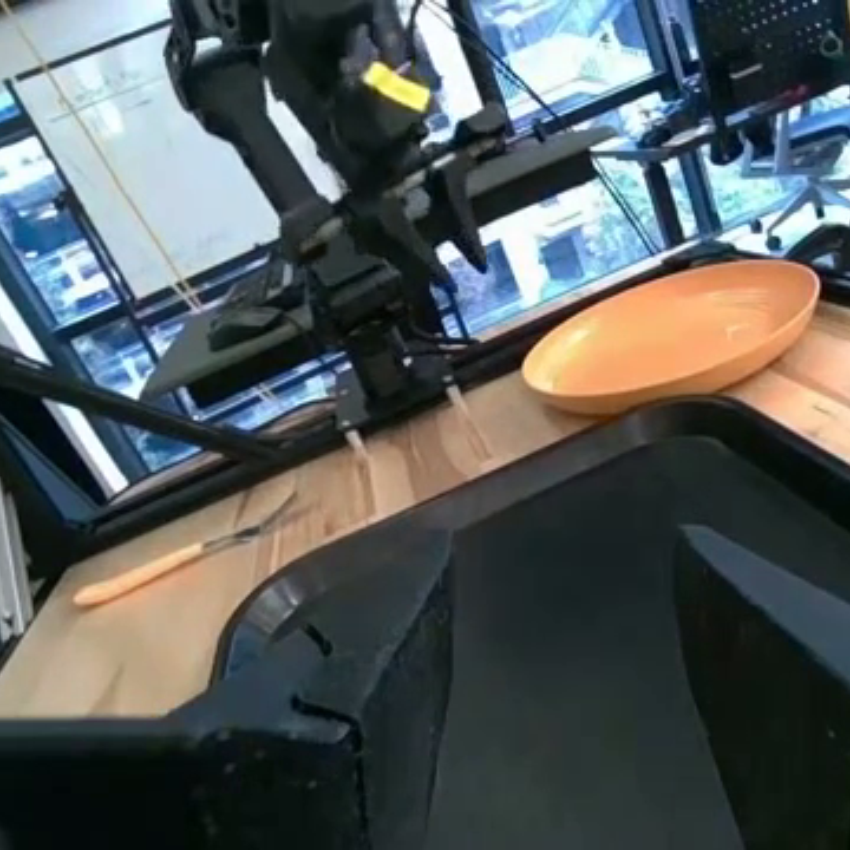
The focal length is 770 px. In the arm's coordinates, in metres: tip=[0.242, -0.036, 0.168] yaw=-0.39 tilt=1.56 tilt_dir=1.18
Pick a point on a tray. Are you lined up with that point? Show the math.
Tray: pixel (678, 473)
Where the gripper would land, going straight down: below the image
Gap right in the image ≈ 0.046 m
Gap up in the image ≈ 0.344 m
Image right, in the arm's axes = (cos(yaw), sin(yaw)) = (cos(-0.39), sin(-0.39)) = (0.925, -0.380)
Image up, in the arm's axes = (-sin(yaw), cos(yaw)) = (0.380, 0.925)
Move = gap right * image right + gap up * image up = 0.046 * (0.925, -0.380) + 0.344 * (0.380, 0.925) = (0.173, 0.301) m
New position = tip + move = (0.242, -0.036) + (0.173, 0.301) = (0.415, 0.265) m
Length of the move = sqrt(0.173^2 + 0.301^2) = 0.347 m
Lined up (within 0.02 m)? 0.347 >= 0.02, so no
